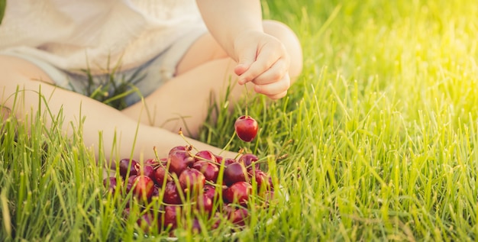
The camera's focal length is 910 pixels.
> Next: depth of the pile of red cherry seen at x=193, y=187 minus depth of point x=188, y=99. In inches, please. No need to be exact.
-10 in.
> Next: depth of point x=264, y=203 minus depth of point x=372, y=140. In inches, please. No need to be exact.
-6 in.
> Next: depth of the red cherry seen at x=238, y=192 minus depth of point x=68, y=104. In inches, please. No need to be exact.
-6 in.
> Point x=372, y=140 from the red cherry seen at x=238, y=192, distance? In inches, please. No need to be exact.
8 in.
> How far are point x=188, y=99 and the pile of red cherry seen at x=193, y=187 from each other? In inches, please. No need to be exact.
11 in.
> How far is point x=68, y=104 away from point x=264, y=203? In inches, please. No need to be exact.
11 in.
